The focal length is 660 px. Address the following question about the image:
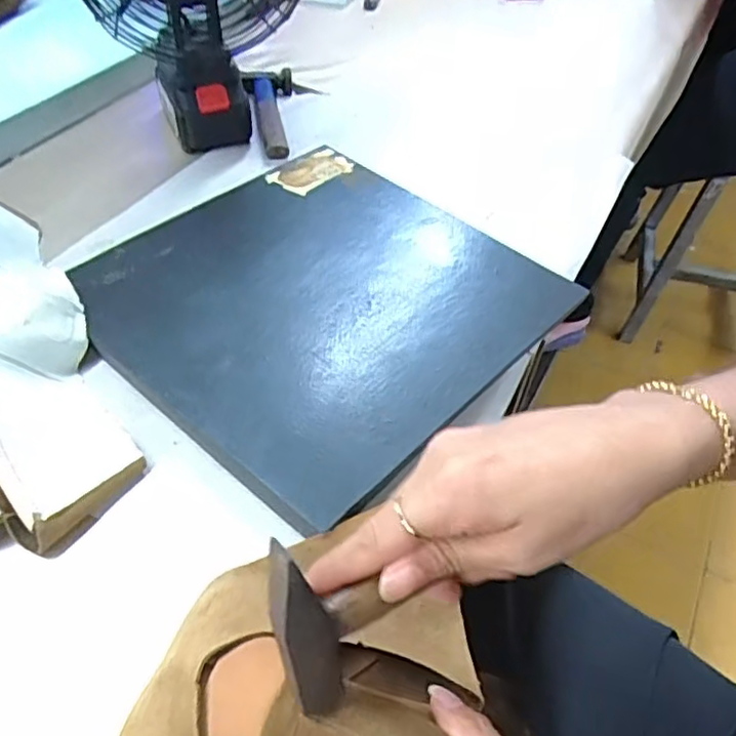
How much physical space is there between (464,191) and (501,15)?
502mm

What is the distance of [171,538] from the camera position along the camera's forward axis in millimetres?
437

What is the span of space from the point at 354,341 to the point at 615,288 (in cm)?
138.5

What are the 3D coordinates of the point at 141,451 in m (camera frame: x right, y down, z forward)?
(-0.146, 0.054, 0.427)

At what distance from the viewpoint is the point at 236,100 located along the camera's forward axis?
0.651 m

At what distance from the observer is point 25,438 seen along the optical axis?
1.328 ft

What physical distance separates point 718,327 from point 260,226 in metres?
1.311

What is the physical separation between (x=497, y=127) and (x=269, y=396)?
1008mm

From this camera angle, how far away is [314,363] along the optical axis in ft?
1.562

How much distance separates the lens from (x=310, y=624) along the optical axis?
0.247 m

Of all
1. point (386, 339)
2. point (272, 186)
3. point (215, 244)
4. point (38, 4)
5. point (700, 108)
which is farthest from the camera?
point (700, 108)

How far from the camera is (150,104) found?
0.697 metres

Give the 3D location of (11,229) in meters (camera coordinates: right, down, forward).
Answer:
(-0.296, -0.115, 0.550)

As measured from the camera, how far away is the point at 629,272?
5.537ft

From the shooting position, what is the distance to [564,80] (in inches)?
47.28

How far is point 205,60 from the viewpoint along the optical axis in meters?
0.594

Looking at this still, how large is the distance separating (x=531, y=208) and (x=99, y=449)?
4.147 ft

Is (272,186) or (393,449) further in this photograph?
(272,186)

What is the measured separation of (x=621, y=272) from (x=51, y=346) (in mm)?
1516

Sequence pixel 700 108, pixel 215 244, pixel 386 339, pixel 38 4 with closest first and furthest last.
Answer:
pixel 386 339
pixel 215 244
pixel 38 4
pixel 700 108

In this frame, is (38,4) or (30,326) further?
(38,4)

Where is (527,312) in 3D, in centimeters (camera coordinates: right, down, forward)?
(12.3, -4.3, 51.2)

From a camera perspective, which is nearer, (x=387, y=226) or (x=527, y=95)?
(x=387, y=226)
